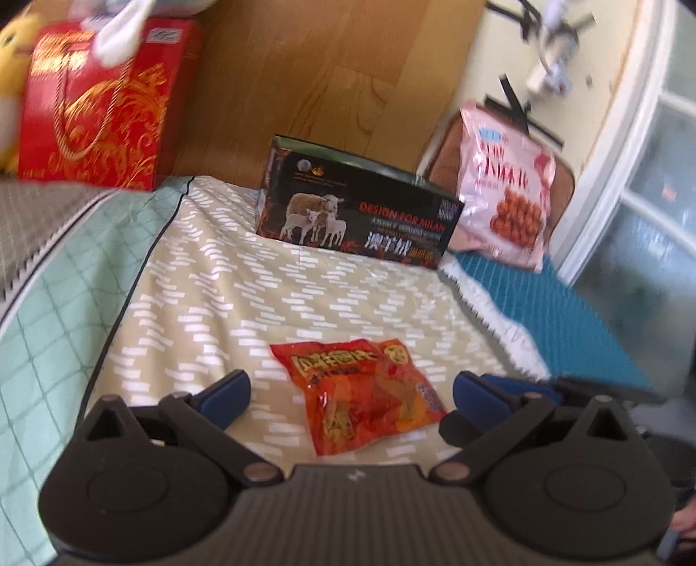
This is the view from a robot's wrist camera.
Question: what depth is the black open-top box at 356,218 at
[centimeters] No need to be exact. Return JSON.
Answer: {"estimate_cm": 29}

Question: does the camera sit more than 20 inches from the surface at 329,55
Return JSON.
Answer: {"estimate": false}

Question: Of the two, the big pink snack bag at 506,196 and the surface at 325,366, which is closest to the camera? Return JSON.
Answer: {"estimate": "surface at 325,366"}

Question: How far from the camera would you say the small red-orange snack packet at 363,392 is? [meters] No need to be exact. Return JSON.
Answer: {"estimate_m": 0.16}

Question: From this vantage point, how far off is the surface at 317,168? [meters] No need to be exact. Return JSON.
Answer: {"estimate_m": 0.26}

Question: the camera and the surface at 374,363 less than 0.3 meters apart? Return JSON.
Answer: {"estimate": true}

